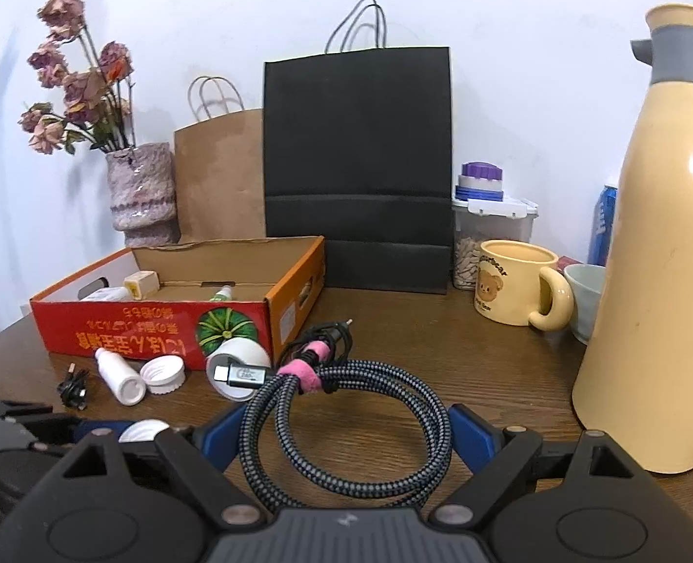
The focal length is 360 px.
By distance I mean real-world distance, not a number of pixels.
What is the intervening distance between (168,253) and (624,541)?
23.20 inches

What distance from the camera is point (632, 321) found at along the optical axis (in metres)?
0.173

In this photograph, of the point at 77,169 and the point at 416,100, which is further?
the point at 77,169

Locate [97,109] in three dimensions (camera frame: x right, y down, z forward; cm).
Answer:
(-40.7, -29.9, 44.6)

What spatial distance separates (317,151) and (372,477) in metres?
0.396

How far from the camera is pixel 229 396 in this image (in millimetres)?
265

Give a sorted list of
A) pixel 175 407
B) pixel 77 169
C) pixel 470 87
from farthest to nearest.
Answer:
pixel 77 169
pixel 470 87
pixel 175 407

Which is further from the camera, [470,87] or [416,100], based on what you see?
[470,87]

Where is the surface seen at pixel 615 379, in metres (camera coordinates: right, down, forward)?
(0.178, 0.059, 0.184)

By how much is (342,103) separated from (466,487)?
0.460m

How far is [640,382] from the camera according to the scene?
164 mm

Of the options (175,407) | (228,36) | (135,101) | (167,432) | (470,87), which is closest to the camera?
(167,432)

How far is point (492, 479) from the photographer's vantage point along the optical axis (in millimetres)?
62

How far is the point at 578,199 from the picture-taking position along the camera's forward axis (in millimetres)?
487

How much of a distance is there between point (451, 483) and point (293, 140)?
439mm

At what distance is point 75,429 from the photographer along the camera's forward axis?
16.4 centimetres

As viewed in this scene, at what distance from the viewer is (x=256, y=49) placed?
525 mm

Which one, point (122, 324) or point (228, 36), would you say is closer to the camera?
point (122, 324)

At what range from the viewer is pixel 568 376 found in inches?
10.79

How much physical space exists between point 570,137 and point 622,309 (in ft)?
1.339

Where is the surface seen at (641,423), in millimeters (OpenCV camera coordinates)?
(190, 84, 161)

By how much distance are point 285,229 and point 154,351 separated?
257mm

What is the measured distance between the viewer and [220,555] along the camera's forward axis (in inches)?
1.57
